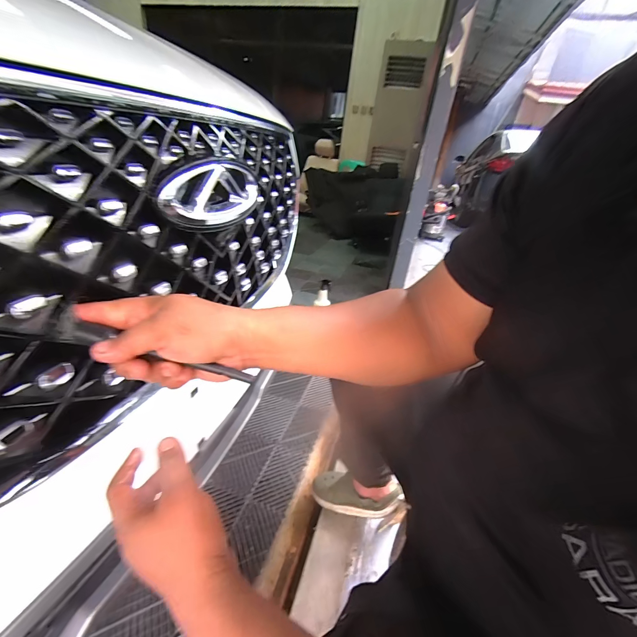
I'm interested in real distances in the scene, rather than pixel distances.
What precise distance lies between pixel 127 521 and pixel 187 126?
1.401 feet

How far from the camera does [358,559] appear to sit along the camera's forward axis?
2.588 feet

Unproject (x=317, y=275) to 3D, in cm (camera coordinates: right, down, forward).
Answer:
(-0.8, -36.8, 260.1)

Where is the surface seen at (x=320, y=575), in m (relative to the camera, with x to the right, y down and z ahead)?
(0.005, 0.626, 0.742)

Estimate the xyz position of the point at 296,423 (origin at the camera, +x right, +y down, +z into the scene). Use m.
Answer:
(-0.085, 0.397, 1.150)

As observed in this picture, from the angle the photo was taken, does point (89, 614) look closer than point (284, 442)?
Yes

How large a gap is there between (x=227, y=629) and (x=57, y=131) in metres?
0.391

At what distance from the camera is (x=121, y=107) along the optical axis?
0.294 metres

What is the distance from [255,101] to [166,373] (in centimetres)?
63.1

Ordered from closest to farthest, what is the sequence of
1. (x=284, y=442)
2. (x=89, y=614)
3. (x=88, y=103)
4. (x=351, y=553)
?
(x=88, y=103), (x=89, y=614), (x=351, y=553), (x=284, y=442)

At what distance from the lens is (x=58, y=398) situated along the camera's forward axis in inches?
11.58

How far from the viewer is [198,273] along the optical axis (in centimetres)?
43.2

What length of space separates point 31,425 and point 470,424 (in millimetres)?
411

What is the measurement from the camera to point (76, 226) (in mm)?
258

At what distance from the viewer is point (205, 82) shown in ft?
1.768

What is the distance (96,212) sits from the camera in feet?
0.905

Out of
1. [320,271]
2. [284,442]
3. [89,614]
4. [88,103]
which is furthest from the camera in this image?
[320,271]

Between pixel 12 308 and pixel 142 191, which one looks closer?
pixel 12 308

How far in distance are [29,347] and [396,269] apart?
1.940 m

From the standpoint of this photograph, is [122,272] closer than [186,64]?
Yes

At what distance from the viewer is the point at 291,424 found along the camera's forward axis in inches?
44.86

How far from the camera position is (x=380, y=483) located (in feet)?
2.540

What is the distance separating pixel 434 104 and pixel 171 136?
1.822m
